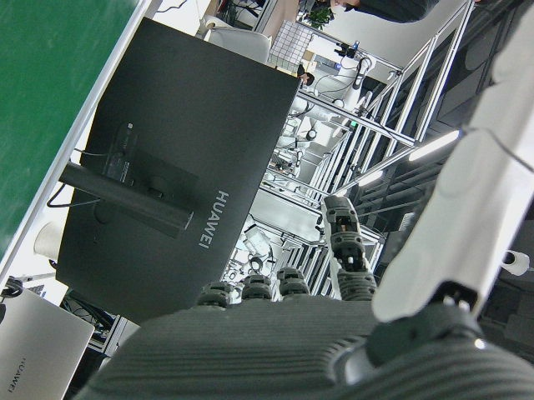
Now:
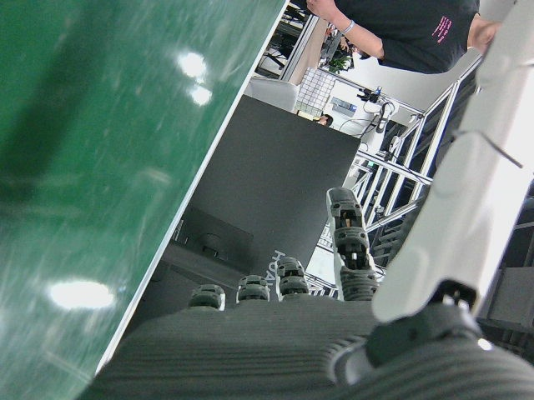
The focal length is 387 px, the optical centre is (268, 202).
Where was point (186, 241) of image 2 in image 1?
[132, 183]
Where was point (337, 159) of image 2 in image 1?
[277, 99]
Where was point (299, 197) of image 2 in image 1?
[241, 138]
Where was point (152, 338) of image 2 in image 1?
on the gripper
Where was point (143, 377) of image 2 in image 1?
on the gripper
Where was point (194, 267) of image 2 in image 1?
[136, 205]
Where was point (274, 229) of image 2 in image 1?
[217, 170]
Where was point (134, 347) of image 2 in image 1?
on the gripper
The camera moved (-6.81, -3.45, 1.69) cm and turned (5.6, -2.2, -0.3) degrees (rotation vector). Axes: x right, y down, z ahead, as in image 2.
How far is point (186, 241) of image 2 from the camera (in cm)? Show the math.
Same point in image 1: (132, 183)
Lens distortion: small
Corrected for the turn = (132, 183) rotated by (-5.6, 2.2, 0.3) degrees = (149, 220)
Parallax in x = 149 - 186 = -37 px
Pixels from centre = 149 - 268 = -119 px
Depth = (focal length · move right - pixels from centre · move ahead) / parallax = (387 · (-6.81) - (-119) · 1.69) / (-37) = (-2635.47 - (-201.11)) / (-37) = -2434.36 / (-37) = 65.8 cm
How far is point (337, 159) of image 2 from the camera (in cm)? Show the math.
Same point in image 1: (277, 99)
Lens distortion: small
Corrected for the turn = (277, 99) rotated by (-5.6, 2.2, 0.3) degrees = (292, 139)
Parallax in x = 292 - 337 = -45 px
Pixels from centre = 292 - 268 = 24 px
Depth = (focal length · move right - pixels from centre · move ahead) / parallax = (387 · (-6.81) - 24 · 1.69) / (-45) = (-2635.47 - 40.56) / (-45) = -2676.03 / (-45) = 59.5 cm
